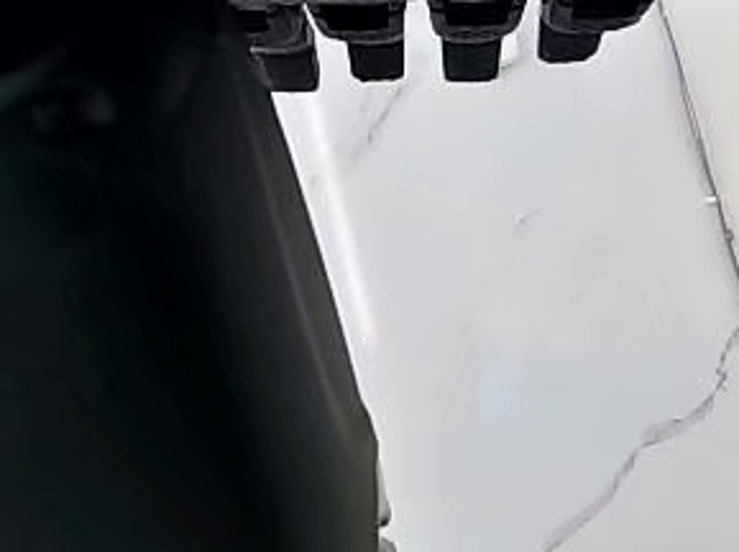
(1) Estimate the true distance between point (735, 134) and point (704, 159). (Unit: mm) Answer in JSON.
Solution: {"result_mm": 120}
(2) What's the camera depth reading for point (282, 417)? (Unit: mm) Answer in JSON.
Solution: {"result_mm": 62}
(3) how far away is point (620, 494) from the camera in this shot
(Unit: mm) Answer in JSON.
Solution: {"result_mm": 737}
